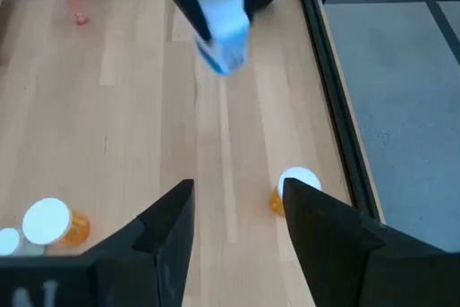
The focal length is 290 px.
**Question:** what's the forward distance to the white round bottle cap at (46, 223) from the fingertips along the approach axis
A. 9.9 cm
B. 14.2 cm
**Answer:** B

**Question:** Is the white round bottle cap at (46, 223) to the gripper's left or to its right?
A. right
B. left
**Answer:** B

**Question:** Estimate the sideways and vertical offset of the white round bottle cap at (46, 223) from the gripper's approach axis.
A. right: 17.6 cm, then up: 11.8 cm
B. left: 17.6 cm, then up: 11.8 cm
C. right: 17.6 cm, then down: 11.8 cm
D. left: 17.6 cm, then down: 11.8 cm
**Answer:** D

